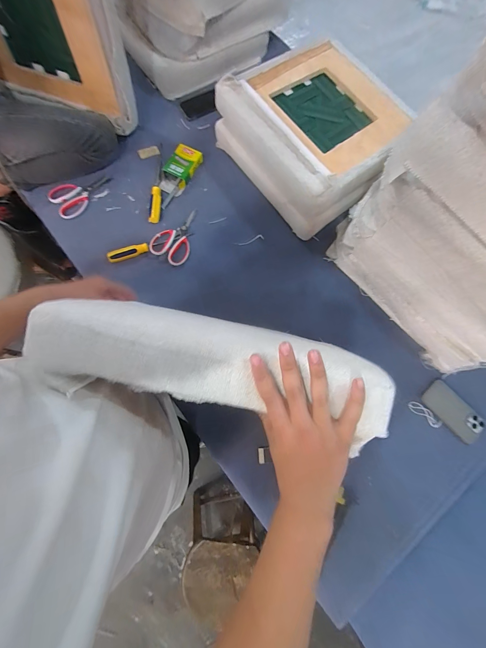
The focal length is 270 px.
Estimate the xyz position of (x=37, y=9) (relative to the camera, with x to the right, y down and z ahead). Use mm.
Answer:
(-517, -790, 682)

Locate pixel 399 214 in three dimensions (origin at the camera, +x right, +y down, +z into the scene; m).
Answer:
(0.287, -0.201, 0.497)

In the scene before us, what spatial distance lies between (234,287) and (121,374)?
459 millimetres

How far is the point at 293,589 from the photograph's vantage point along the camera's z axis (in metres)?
0.28

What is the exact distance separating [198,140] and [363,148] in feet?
1.73

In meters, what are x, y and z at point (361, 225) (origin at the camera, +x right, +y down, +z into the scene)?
(0.257, -0.212, 0.587)

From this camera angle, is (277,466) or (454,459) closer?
(277,466)

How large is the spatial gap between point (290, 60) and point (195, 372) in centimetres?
97.8

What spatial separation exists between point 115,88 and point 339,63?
65.4 cm

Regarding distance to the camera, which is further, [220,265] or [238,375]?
[220,265]

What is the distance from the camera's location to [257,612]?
0.907 ft

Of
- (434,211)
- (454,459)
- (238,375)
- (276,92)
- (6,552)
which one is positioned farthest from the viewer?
(276,92)

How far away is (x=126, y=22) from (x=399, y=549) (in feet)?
5.89

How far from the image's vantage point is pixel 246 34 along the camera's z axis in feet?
3.06

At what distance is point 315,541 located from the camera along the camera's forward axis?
0.934 ft

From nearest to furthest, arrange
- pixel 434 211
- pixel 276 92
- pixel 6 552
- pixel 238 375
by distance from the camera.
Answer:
1. pixel 6 552
2. pixel 238 375
3. pixel 434 211
4. pixel 276 92

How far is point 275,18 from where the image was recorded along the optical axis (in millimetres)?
956

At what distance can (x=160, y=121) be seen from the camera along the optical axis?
36.00 inches

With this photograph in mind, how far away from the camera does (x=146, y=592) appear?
126.2 cm

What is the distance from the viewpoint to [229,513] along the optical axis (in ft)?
4.18

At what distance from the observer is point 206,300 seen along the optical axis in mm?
733

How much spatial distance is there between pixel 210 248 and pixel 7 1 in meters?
0.79

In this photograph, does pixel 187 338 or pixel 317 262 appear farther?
pixel 317 262
